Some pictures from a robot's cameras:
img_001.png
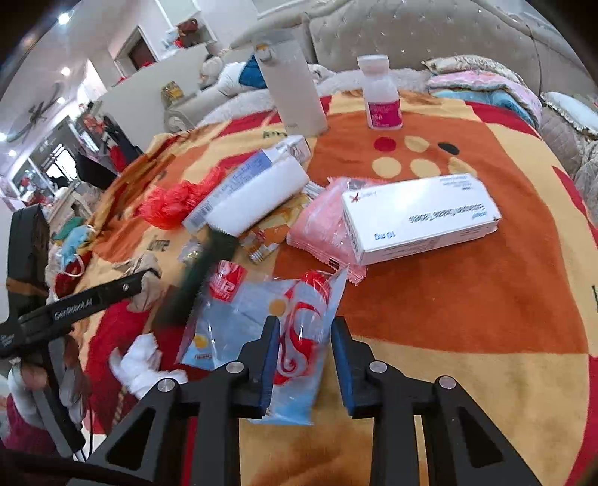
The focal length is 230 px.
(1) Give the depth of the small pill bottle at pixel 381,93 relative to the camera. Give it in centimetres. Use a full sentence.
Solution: In this image, the depth of the small pill bottle at pixel 381,93 is roughly 21.7 centimetres.
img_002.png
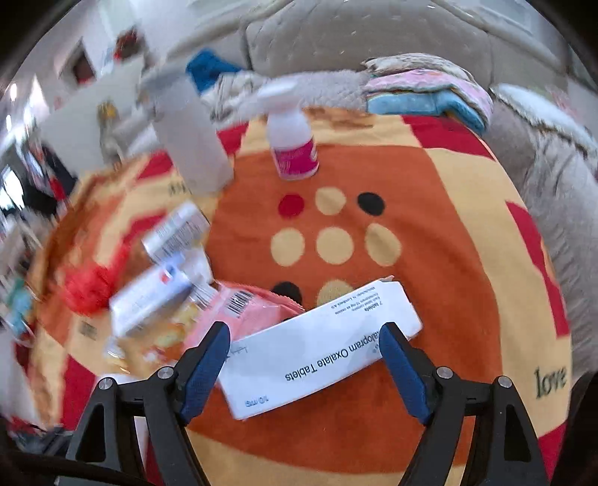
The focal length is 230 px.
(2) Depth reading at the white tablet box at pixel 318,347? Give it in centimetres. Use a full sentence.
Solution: The z-distance from the camera to the white tablet box at pixel 318,347 is 11.9 centimetres.
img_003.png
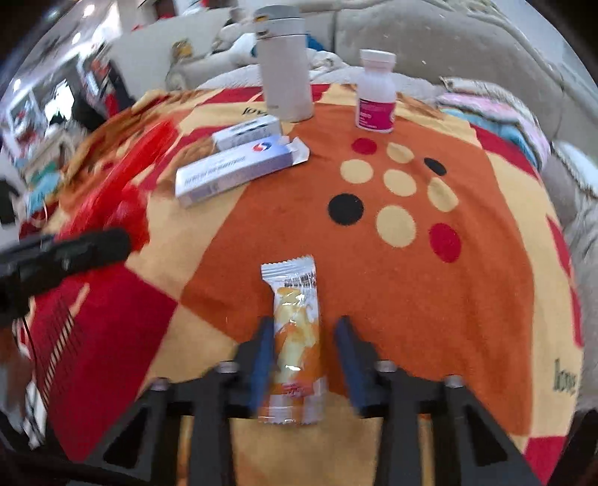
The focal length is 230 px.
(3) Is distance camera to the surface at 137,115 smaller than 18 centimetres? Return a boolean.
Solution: False
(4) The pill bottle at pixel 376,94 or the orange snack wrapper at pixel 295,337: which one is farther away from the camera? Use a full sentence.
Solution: Given the pill bottle at pixel 376,94 and the orange snack wrapper at pixel 295,337, the farther one from the lens is the pill bottle.
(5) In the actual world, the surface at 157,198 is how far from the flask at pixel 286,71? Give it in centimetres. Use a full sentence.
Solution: The distance from the surface at 157,198 to the flask at pixel 286,71 is 21.3 centimetres.
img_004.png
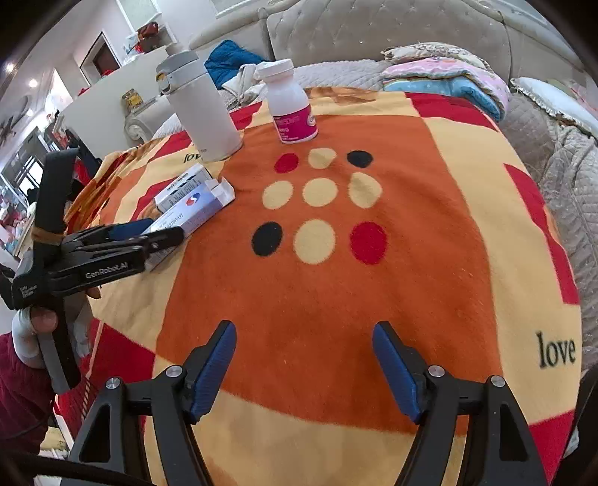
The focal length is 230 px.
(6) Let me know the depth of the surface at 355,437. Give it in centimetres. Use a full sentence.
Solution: The estimated depth of the surface at 355,437 from the camera is 9.6 centimetres.
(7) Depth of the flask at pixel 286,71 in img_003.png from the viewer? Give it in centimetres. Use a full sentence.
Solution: From where the picture was taken, the flask at pixel 286,71 in img_003.png is about 20.5 centimetres away.
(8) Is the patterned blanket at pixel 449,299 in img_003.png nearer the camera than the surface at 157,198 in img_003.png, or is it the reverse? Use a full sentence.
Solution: When the patterned blanket at pixel 449,299 in img_003.png and the surface at 157,198 in img_003.png are compared by distance to the camera, the closer is the patterned blanket at pixel 449,299 in img_003.png.
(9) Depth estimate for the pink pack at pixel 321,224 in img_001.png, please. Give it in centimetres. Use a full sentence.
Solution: The range from the camera to the pink pack at pixel 321,224 in img_001.png is 15.9 centimetres.
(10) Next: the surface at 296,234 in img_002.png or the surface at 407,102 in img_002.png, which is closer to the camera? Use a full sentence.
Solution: From the camera's viewpoint, the closer of the surface at 296,234 in img_002.png and the surface at 407,102 in img_002.png is the surface at 296,234 in img_002.png.
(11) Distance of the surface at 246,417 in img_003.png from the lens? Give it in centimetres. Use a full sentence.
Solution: The camera is separated from the surface at 246,417 in img_003.png by 6.4 centimetres.
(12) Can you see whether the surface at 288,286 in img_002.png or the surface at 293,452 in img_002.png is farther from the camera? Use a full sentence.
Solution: Of the surface at 288,286 in img_002.png and the surface at 293,452 in img_002.png, the more distant from the viewpoint is the surface at 288,286 in img_002.png.
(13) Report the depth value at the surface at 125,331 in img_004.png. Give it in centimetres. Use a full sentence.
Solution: The distance between the lens and the surface at 125,331 in img_004.png is 18.0 centimetres.
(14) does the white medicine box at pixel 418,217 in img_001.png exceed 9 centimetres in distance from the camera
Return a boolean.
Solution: True
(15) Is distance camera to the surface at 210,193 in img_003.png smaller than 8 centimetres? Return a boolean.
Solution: False
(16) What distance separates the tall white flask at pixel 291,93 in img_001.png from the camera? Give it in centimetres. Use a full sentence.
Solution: The range from the camera to the tall white flask at pixel 291,93 in img_001.png is 24.6 centimetres.
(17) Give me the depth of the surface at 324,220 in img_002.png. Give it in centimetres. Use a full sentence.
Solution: From where the picture was taken, the surface at 324,220 in img_002.png is about 20.7 centimetres away.
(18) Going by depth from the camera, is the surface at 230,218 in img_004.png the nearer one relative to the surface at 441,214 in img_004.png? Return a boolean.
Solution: False
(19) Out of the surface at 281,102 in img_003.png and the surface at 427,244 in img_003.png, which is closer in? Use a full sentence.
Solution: Between the surface at 281,102 in img_003.png and the surface at 427,244 in img_003.png, the one closer to the camera is the surface at 427,244 in img_003.png.
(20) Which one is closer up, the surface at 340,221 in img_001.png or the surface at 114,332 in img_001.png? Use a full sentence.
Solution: Between the surface at 340,221 in img_001.png and the surface at 114,332 in img_001.png, the one that comes first in depth is the surface at 340,221 in img_001.png.
